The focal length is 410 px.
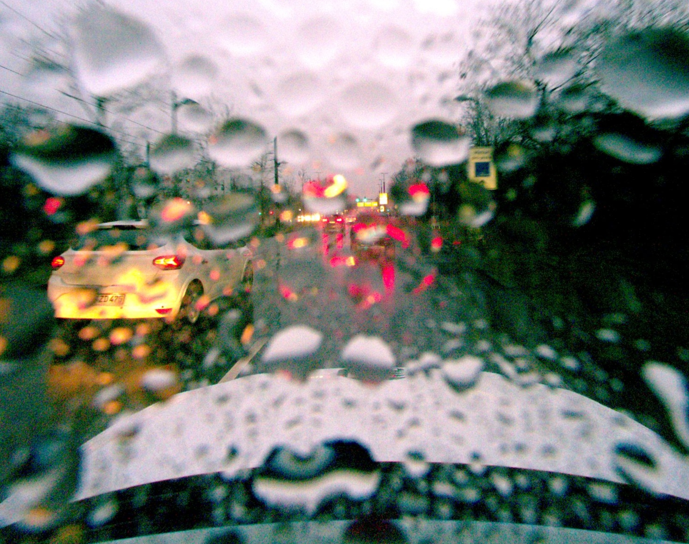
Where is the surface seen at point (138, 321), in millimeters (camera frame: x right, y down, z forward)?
(-2217, 494, 4715)

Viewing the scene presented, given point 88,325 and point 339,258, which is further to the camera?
point 339,258

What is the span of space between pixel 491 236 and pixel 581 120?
21.1ft

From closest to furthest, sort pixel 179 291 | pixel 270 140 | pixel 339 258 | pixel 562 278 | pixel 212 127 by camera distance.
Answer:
pixel 179 291
pixel 562 278
pixel 339 258
pixel 212 127
pixel 270 140

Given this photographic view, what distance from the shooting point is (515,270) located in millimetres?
9593

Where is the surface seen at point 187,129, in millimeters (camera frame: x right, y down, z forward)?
(-7740, -7022, 19967)

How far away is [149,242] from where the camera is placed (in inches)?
195

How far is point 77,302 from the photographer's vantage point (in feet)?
15.2

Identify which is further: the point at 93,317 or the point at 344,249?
the point at 344,249

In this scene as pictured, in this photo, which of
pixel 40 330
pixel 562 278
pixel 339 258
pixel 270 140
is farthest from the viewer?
pixel 270 140

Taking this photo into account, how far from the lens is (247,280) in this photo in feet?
26.1

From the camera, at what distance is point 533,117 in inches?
585

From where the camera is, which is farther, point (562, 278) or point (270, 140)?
point (270, 140)

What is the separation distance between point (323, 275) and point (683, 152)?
10749mm

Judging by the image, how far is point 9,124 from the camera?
21.9 meters

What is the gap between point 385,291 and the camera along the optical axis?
1610 cm

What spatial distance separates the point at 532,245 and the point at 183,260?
11.8 meters

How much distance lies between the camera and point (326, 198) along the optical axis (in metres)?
76.5

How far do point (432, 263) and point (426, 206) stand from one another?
91.7 inches

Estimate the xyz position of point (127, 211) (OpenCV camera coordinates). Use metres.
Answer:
(-2.59, -0.74, 5.00)

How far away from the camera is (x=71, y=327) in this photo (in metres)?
4.60

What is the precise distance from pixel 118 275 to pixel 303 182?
1884 inches

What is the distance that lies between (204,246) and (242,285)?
194 centimetres
